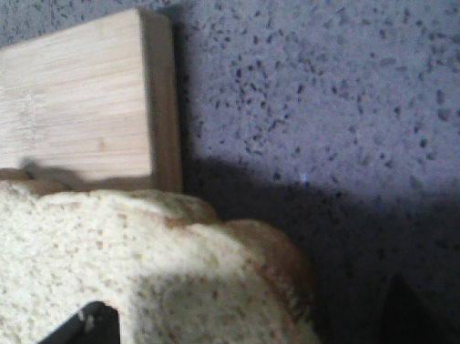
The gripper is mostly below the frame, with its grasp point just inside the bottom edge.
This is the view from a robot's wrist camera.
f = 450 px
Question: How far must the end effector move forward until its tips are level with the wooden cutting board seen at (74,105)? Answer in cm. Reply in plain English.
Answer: The fingertips would come level with the wooden cutting board seen at (74,105) after a forward move of 7.1 cm.

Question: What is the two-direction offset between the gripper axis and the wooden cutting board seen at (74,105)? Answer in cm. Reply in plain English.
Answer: The alignment correction needed for the wooden cutting board seen at (74,105) in gripper coordinates is 6.4 cm to the left and 4.8 cm up.

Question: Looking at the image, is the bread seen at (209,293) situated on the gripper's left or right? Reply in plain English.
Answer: To reach the bread seen at (209,293), the hand has to go left.

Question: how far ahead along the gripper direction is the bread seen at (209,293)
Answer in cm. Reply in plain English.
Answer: In the gripper's forward direction, the gap from the tips to the bread seen at (209,293) measures 0.8 cm.

